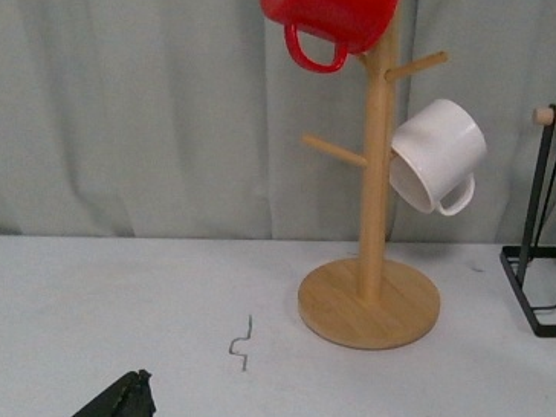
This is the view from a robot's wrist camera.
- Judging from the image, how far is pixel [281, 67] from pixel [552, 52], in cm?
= 23.5
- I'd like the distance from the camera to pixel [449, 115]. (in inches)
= 18.8
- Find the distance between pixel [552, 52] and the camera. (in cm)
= 51.9
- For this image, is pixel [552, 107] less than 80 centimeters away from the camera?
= yes
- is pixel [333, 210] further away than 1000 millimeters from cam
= no
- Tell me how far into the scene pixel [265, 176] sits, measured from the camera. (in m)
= 0.595
